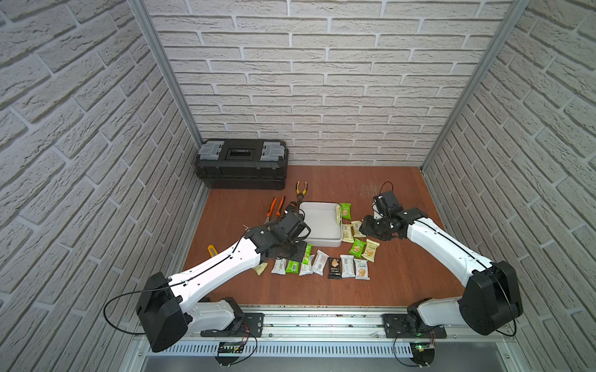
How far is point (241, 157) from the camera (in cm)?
101.6
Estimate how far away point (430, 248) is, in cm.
54.0
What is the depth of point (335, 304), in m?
0.805
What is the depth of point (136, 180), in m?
0.723
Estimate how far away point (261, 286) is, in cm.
84.4
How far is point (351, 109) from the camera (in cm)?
101.0
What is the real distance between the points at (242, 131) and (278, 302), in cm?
77.1
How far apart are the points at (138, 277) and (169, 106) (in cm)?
64.2
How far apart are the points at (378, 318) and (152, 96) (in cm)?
112.1
